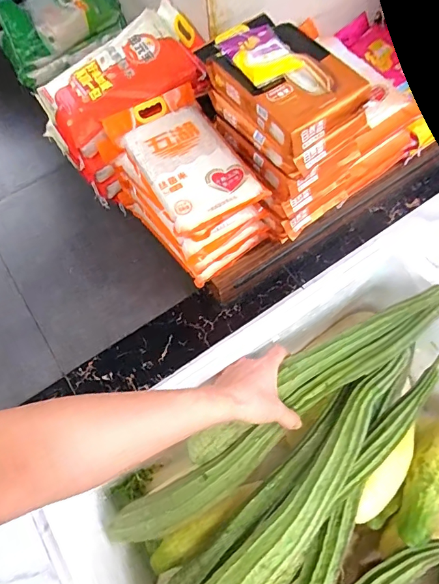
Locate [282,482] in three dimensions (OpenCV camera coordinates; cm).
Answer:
(7.8, 23.6, 53.0)

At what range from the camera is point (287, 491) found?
521mm

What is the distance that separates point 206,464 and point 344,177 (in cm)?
99.4

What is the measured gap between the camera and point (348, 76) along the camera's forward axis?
104.0cm

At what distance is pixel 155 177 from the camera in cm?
116.2

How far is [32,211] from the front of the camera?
1.683 m

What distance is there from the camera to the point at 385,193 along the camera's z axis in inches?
61.36

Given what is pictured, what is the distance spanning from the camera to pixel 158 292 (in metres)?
1.476

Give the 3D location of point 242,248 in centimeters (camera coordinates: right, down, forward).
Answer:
(7.1, -13.3, 131.9)

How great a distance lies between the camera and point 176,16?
131.3 centimetres

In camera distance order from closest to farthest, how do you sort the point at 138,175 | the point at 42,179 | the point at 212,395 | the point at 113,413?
the point at 113,413, the point at 212,395, the point at 138,175, the point at 42,179

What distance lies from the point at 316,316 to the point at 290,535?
0.933ft

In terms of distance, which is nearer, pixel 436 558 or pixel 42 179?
pixel 436 558

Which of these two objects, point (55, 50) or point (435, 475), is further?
point (55, 50)

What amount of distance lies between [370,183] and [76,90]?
97.8cm

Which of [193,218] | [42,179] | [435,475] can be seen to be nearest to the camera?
[435,475]

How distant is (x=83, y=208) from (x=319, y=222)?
87.6cm

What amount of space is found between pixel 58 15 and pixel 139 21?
1.696 feet

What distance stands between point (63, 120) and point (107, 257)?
1.603 feet

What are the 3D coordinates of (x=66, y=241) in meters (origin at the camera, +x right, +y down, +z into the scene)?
(-0.590, -0.194, 1.651)

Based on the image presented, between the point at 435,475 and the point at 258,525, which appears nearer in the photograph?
the point at 258,525

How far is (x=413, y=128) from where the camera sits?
1384 mm

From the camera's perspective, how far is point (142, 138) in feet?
3.978
